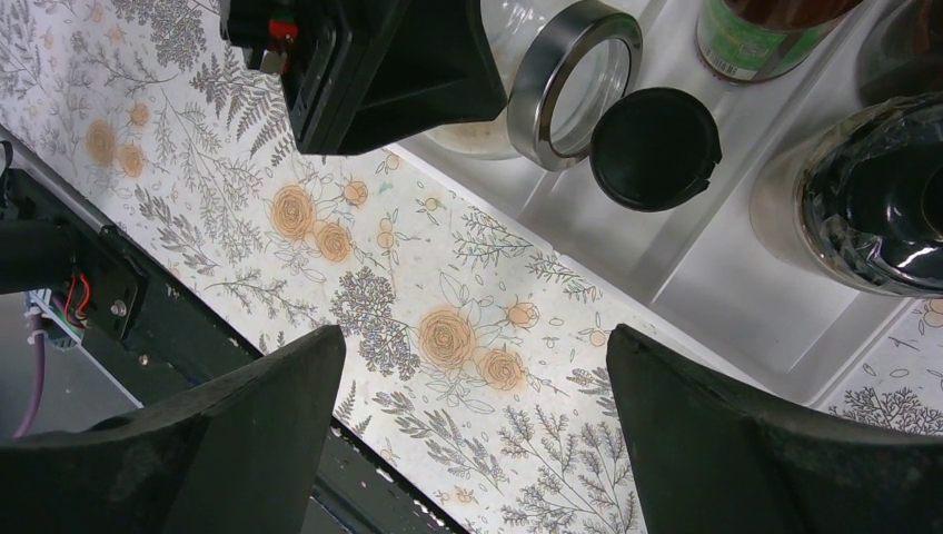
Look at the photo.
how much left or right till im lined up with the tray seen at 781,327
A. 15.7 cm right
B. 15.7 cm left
A
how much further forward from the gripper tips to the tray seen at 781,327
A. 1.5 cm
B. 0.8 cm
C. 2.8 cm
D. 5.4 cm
D
